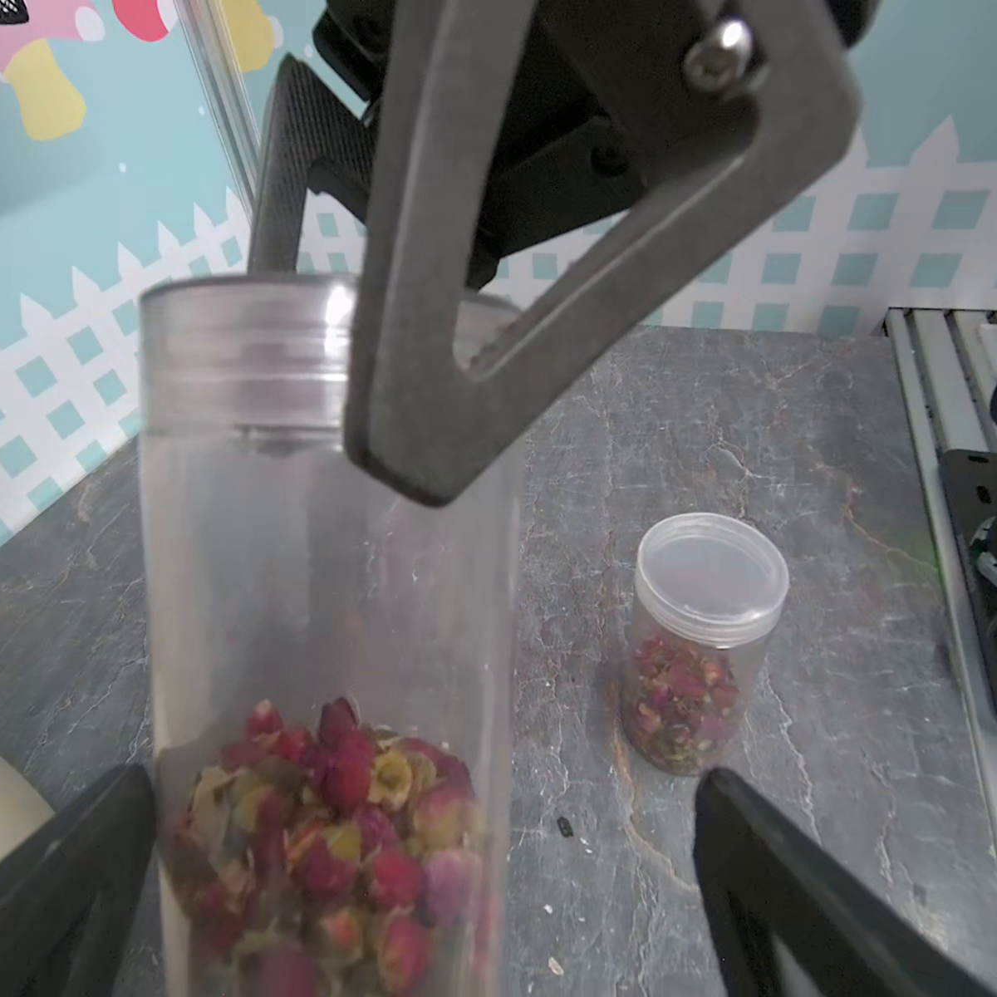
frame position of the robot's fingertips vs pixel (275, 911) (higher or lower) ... higher
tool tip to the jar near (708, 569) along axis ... 0.124 m
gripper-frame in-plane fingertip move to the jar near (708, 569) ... 0.116 m right, 0.043 m down
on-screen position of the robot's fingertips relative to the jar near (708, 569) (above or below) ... below
